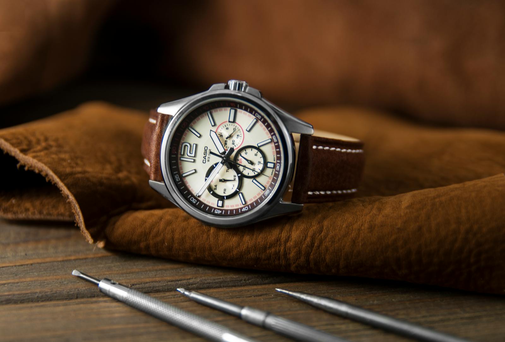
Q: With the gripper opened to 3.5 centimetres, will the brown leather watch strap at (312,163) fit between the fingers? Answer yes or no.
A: yes
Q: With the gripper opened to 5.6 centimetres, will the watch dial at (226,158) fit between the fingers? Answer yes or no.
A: yes
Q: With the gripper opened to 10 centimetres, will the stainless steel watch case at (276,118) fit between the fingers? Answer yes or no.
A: yes
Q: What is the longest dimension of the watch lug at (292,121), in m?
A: 0.018 metres
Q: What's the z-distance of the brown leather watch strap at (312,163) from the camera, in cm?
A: 21.2 centimetres
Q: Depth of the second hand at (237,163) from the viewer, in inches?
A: 8.3 inches
